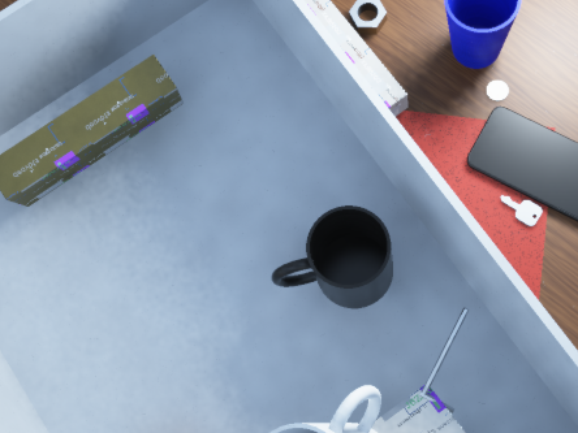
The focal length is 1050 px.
1. Please report the distance between the lens and the phone at (548,167). I need it in cm.
96.9 cm
2. distance from camera to the nut at (367,5)? I need it in cm.
103.3 cm
3. What's the depth to point (7,304)? I need it in cm.
100.2 cm
